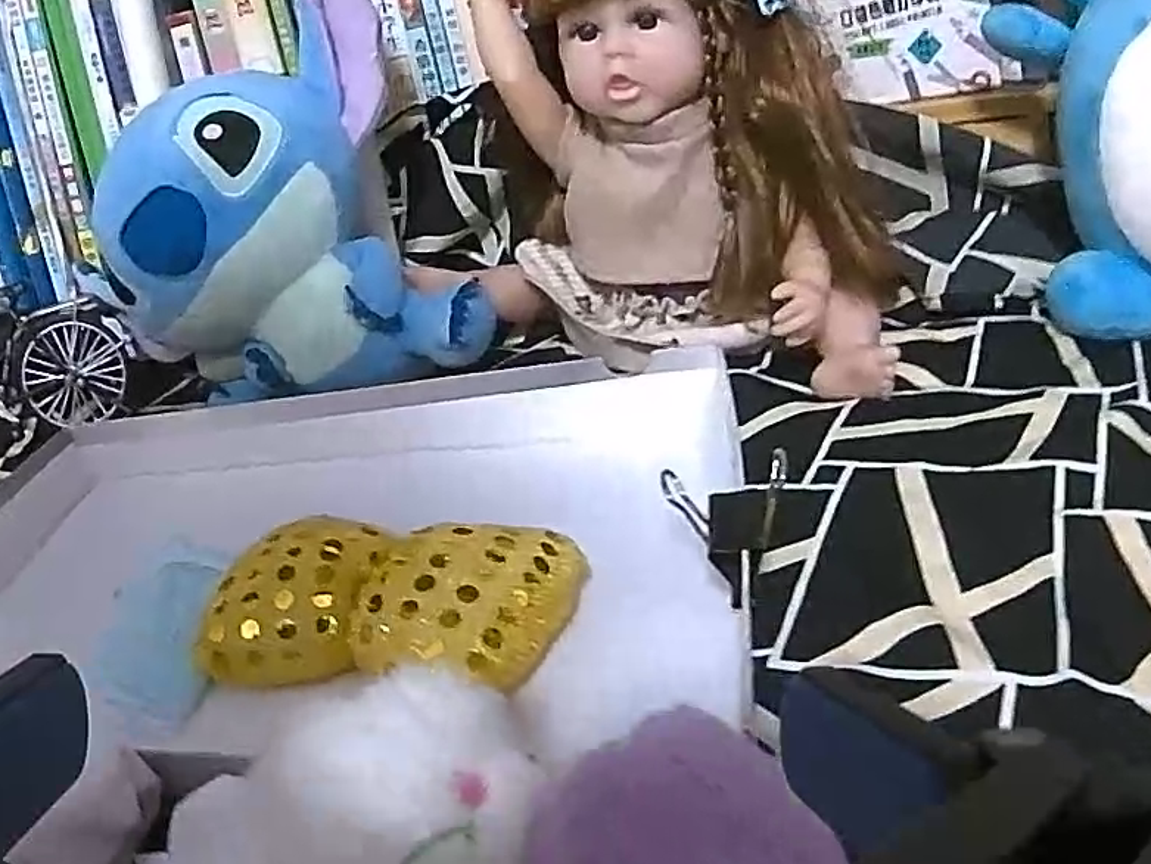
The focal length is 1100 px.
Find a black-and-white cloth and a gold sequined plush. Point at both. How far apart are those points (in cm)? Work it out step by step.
Black-and-white cloth: at (1017, 537), depth ≈ 30.9 cm
Gold sequined plush: at (476, 597), depth ≈ 29.4 cm
Gap across the image ≈ 17.1 cm
Depth gap = 30.9 - 29.4 = 1.5 cm
Total distance = √(gap across the image² + depth gap²) = √(17.1² + 1.5²) = 17.2 cm
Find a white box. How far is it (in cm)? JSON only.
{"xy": [568, 444], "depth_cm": 43.0}
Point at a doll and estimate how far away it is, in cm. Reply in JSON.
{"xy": [665, 78], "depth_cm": 43.9}
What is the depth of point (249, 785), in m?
0.224
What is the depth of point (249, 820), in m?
0.213
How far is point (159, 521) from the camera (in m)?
0.445
